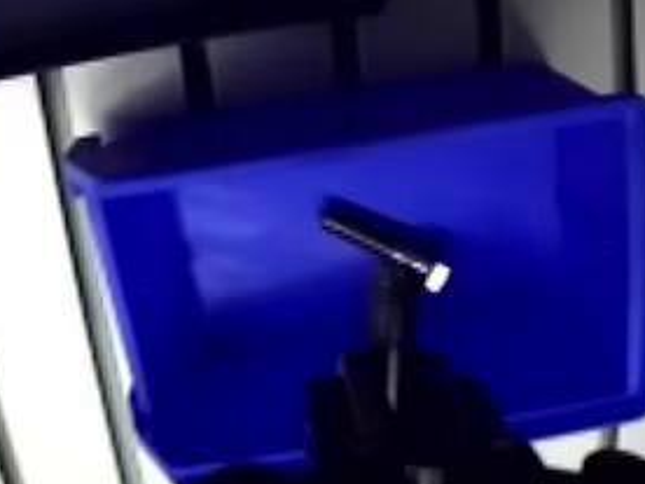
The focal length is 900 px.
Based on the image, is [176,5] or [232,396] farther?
[232,396]

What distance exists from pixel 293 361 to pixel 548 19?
0.150 m

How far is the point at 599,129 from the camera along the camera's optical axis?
0.858ft

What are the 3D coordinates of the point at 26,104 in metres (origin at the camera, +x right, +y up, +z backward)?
(-0.100, 0.048, -0.291)

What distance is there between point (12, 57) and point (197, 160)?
0.287 feet

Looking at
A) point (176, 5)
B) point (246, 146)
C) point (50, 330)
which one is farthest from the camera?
point (50, 330)

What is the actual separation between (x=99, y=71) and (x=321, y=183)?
85 mm

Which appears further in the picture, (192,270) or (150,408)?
(192,270)

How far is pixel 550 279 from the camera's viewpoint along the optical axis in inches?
12.57

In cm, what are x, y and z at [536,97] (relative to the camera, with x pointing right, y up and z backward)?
(6.2, 4.2, -25.4)

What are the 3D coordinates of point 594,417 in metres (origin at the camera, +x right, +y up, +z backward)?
(0.087, -0.054, -0.272)

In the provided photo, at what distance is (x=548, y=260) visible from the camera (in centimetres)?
32.0

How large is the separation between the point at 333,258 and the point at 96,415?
0.111m

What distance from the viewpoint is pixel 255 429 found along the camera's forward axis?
283mm

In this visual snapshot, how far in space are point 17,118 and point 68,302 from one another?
71 millimetres

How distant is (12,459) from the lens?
347mm

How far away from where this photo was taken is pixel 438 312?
318mm

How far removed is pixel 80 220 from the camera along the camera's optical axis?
1.017 ft

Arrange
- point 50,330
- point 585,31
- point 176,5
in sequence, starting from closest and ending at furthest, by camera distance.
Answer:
1. point 176,5
2. point 585,31
3. point 50,330

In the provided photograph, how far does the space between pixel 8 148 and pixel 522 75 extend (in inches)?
6.89

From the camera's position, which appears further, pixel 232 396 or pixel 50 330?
pixel 50 330

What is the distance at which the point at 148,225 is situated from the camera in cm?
29.2

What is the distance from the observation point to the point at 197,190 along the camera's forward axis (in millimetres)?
306
